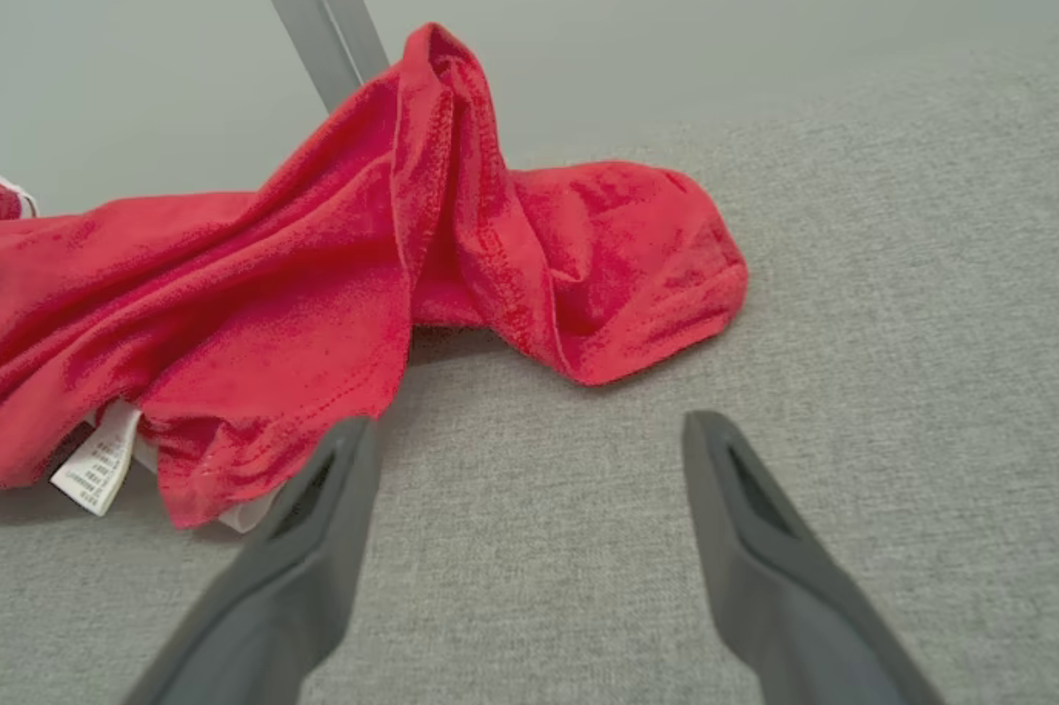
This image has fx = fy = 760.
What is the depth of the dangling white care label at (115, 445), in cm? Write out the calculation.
Actual size ≈ 3.3 cm
Edge pixels: (75, 499), (141, 412)
Size in the image = √((141 − 75)² + (499 − 412)²) = 109 px
Depth = focal length × actual size ÷ size in the image = 760 × 3.3 ÷ 109 = 23.0 cm
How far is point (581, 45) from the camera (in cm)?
65.1
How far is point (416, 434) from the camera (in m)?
0.234
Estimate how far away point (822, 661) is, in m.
0.071
